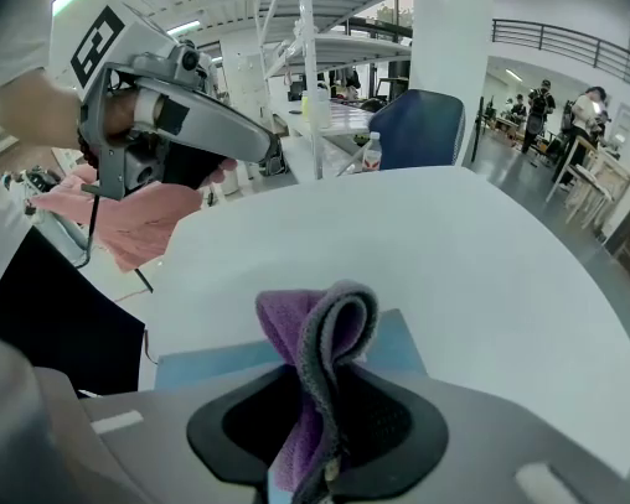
[request] What's the straight distance from the cloth at x=320, y=330 over to the notebook at x=204, y=362?
[A] 11.2 cm [B] 5.5 cm
[reply] A
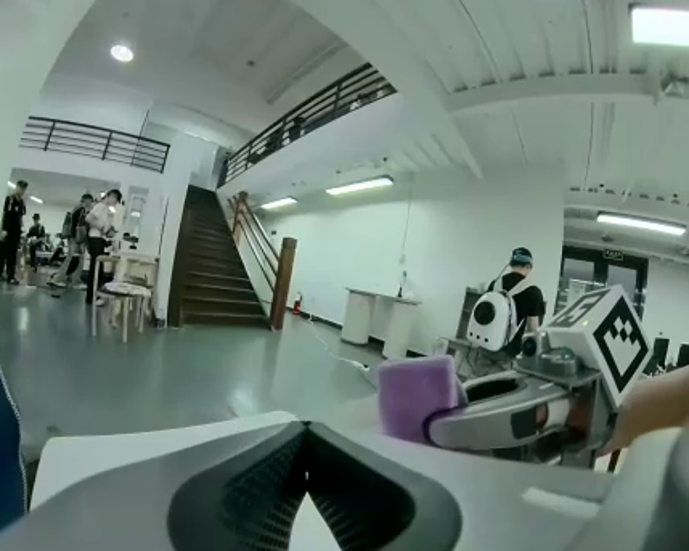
[request] What's the straight distance from the spot at x=114, y=159 over to the spot at x=293, y=100?
[A] 405.5 cm [B] 199.6 cm
[reply] A
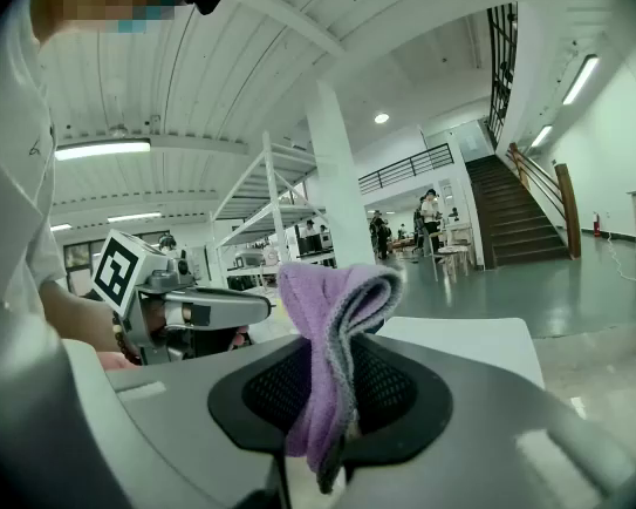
[request] What's the straight distance from the spot at x=472, y=303 over to the cloth at x=333, y=304?
[A] 204.3 cm [B] 421.7 cm
[reply] A
